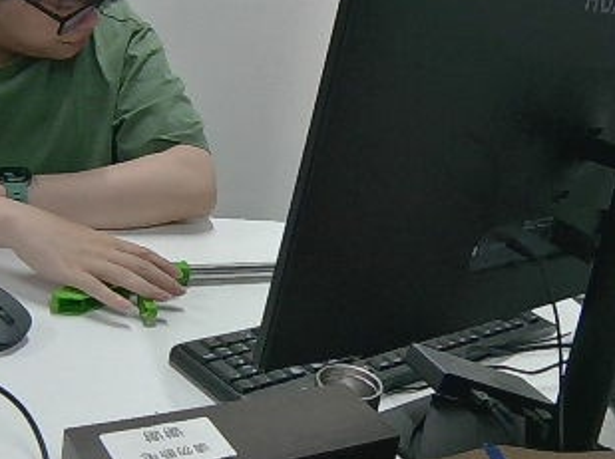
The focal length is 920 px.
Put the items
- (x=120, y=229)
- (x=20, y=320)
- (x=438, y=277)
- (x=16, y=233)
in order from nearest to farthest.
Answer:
1. (x=438, y=277)
2. (x=20, y=320)
3. (x=16, y=233)
4. (x=120, y=229)

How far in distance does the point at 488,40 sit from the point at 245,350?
15.86 inches

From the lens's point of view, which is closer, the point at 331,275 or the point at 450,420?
the point at 331,275

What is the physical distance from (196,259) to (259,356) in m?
0.501

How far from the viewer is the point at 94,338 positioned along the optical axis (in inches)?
34.58

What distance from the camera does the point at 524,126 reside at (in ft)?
2.141

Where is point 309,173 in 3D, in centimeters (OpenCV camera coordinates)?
(0.1, -3.3, 55.3)

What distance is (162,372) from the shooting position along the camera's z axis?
0.845 metres

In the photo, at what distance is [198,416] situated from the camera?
66.3cm

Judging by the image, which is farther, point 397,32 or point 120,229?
point 120,229

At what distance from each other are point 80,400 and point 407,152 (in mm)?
369

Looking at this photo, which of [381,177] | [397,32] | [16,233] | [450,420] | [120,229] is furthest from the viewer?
[120,229]

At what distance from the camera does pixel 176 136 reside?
1.164 meters

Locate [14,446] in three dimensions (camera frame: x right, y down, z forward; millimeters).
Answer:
(-220, 164, 709)

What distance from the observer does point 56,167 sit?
1.161m

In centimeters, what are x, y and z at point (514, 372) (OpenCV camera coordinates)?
(20.7, 14.4, 91.0)

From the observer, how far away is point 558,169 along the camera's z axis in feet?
2.312

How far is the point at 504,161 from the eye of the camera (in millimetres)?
658

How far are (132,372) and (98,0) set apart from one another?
41.9 cm

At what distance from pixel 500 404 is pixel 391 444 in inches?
5.94

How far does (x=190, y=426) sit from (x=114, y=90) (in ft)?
1.995

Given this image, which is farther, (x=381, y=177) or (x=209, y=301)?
(x=209, y=301)

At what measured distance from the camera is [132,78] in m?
1.162
